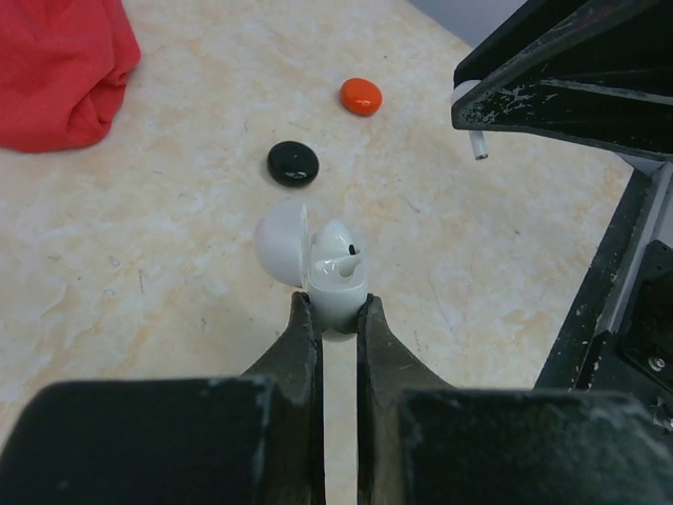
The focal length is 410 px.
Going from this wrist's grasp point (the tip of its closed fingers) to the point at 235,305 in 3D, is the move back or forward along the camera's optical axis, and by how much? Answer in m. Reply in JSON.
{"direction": "forward", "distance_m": 0.161}

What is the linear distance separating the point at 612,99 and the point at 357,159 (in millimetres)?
305

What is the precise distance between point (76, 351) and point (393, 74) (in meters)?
0.468

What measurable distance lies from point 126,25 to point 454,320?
0.421 meters

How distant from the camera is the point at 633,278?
1.502 ft

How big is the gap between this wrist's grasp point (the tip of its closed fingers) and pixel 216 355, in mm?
172

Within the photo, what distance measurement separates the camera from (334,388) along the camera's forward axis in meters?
0.091

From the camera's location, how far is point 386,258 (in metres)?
0.375

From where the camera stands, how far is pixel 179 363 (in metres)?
0.277

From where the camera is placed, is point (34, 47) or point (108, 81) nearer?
point (34, 47)

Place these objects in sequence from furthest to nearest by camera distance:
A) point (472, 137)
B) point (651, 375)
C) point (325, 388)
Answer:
point (651, 375)
point (472, 137)
point (325, 388)

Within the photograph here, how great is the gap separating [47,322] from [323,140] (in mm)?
289

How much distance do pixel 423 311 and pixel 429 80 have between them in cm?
34.7

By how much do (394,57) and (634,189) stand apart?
15.14 inches

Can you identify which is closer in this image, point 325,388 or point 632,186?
point 325,388

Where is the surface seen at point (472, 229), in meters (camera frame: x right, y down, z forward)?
(0.136, -0.024, 0.427)

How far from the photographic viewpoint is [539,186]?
1.644 ft

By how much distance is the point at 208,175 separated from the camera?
0.365 metres

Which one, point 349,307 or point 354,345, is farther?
point 349,307

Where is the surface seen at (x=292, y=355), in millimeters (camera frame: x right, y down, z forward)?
(-11, 23, 91)

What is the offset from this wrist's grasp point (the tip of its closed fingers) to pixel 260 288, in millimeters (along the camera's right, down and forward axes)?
(-65, 9, 174)

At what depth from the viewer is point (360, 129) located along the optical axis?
0.456 meters

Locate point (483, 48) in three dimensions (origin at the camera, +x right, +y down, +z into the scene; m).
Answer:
(0.054, -0.078, 0.156)

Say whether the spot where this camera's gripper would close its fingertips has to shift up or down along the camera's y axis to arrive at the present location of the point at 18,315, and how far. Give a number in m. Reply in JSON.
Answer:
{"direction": "down", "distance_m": 0.021}

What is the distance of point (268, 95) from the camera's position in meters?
0.443

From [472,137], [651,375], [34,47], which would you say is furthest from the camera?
[651,375]

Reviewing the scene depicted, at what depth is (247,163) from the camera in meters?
0.385
